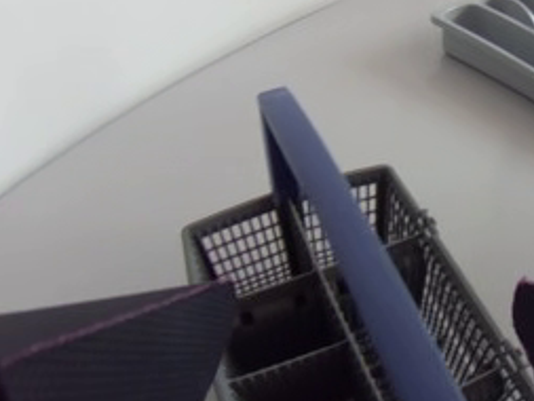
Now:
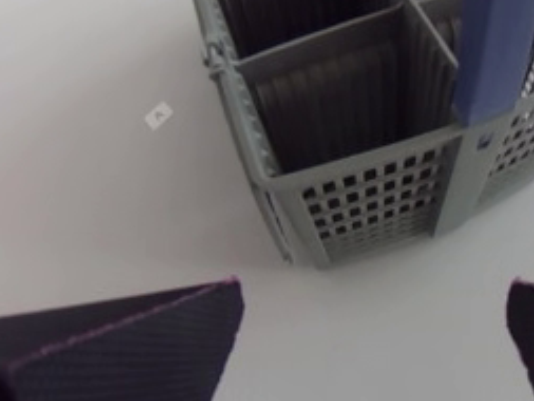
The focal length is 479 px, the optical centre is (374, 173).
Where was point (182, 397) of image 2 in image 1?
on the gripper
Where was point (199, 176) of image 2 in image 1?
out of view
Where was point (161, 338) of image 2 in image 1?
on the gripper
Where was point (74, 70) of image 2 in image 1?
hidden
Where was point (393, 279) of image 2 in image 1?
out of view
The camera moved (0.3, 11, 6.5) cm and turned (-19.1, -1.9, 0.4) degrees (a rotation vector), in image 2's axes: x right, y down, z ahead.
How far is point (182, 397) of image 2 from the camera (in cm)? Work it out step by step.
In image 1: it moves with the camera, so can't triangulate
Estimated depth ≈ 8.3 cm
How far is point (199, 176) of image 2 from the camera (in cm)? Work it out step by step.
In image 1: out of view, so can't triangulate
Estimated depth ≈ 27.3 cm
